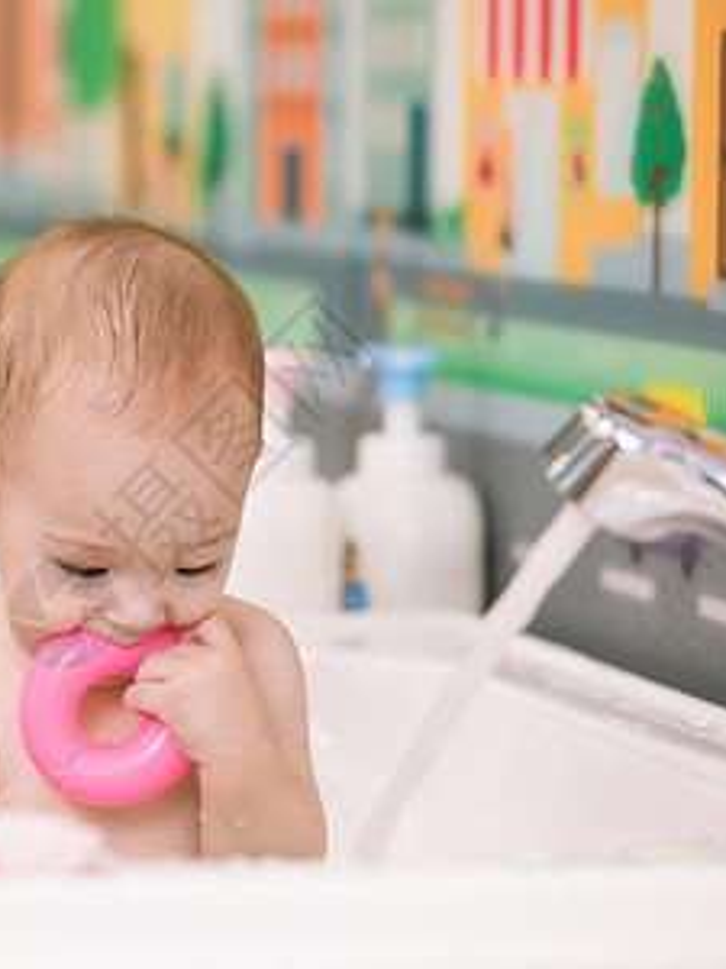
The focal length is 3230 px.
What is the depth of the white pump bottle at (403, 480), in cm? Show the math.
Edge pixels: (370, 346), (439, 613)
Physical span ≈ 15.2 cm
Apparent span = √((439 - 370)² + (613 - 346)²) = 276 px
Distance = focal length · physical span / apparent span = 3230 · 15.2 / 276 = 177.9 cm
